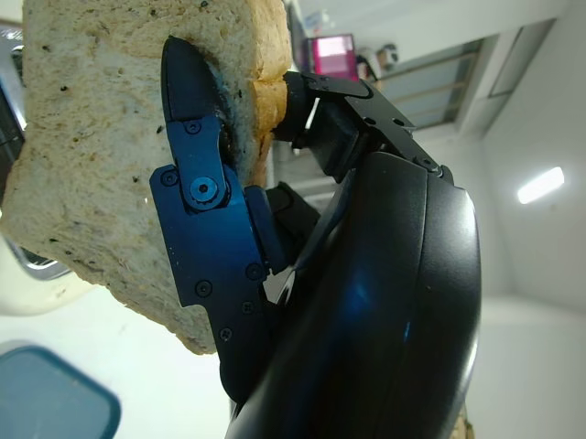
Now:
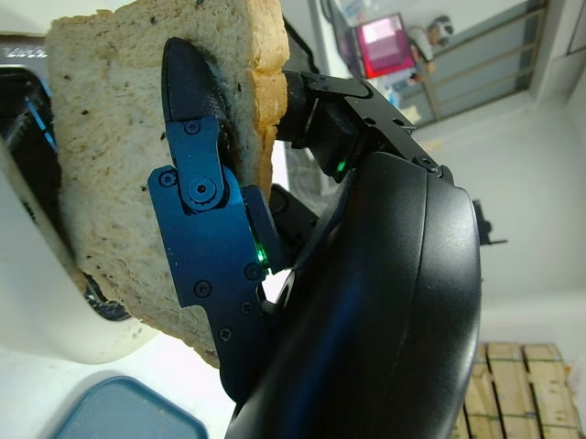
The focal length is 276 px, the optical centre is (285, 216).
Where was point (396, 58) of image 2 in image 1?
[344, 75]
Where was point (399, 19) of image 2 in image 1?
[351, 40]
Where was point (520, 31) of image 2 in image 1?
[454, 70]
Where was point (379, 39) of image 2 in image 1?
[331, 55]
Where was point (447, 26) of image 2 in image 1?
[393, 54]
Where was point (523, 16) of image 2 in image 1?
[458, 56]
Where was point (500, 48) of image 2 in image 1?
[435, 82]
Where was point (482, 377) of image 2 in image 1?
hidden
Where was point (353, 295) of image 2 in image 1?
on the gripper
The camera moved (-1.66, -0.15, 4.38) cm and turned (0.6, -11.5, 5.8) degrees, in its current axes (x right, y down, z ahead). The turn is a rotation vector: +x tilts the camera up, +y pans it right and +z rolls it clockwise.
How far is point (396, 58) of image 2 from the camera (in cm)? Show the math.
Same point in image 1: (344, 75)
Lens distortion: small
Without the rotation = (344, 75) rotated by (-0.6, 11.5, -5.8) degrees = (389, 62)
Parallax in x = 389 − 396 = -7 px, too small to triangulate
Depth ≈ 131.8 cm
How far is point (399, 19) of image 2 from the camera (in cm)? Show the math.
Same point in image 1: (351, 40)
Lens distortion: small
Without the rotation = (351, 40) rotated by (-0.6, 11.5, -5.8) degrees = (393, 24)
Parallax in x = 393 − 399 = -6 px, too small to triangulate
Depth ≈ 135.1 cm
